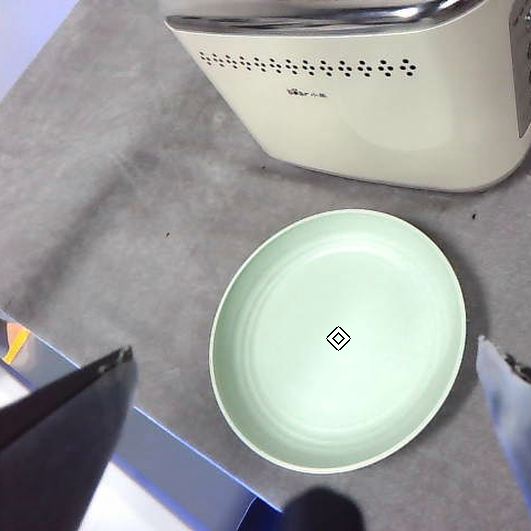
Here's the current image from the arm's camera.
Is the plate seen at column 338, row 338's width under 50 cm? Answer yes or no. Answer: yes
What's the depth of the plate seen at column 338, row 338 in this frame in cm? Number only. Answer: 38.6
